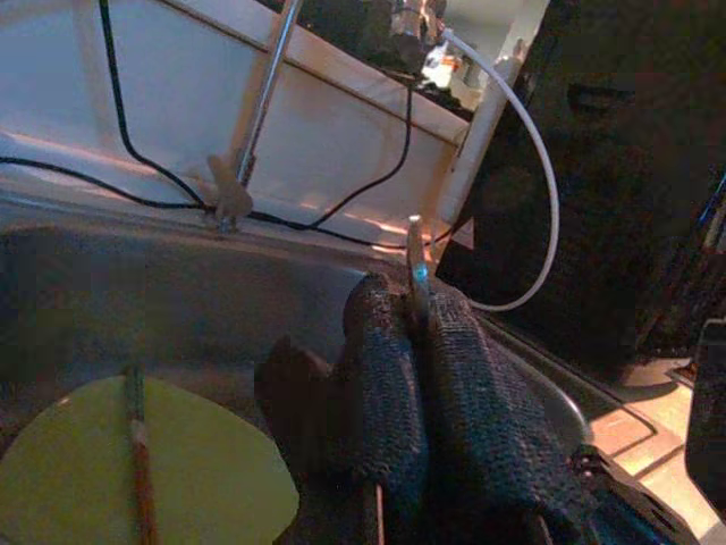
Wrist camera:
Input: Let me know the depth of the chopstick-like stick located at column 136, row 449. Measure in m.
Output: About 0.378 m.
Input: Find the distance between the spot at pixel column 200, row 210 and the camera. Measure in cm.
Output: About 51.3 cm.
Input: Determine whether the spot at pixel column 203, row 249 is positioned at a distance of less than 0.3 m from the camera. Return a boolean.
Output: False
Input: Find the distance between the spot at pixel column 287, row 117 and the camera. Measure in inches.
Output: About 21.5 in.
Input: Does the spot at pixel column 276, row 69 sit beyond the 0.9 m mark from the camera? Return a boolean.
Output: False
